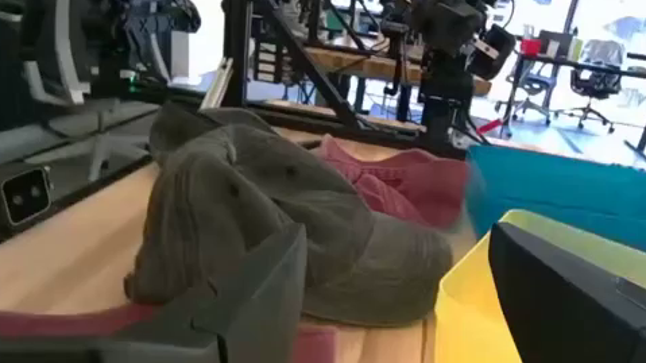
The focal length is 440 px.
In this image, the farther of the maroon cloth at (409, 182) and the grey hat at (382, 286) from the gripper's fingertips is the maroon cloth.
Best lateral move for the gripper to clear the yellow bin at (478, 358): left.
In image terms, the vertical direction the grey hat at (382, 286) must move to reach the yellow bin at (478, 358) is down.
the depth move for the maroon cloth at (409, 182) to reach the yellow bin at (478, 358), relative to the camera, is closer
